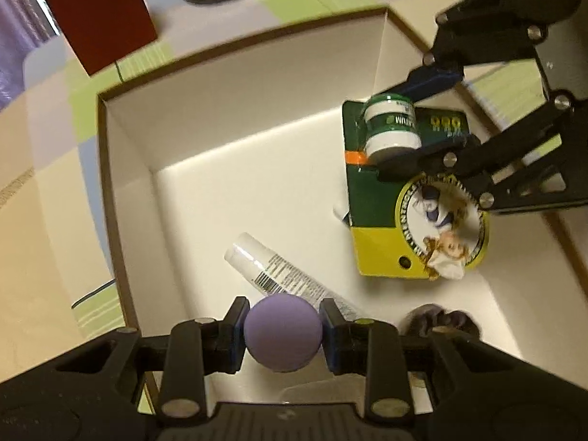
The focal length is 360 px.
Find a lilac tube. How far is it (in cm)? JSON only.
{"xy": [282, 335], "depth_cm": 11.7}
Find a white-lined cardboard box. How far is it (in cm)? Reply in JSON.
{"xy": [246, 123], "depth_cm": 32.1}
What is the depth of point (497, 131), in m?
0.195
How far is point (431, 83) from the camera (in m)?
0.171
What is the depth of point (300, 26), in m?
0.248
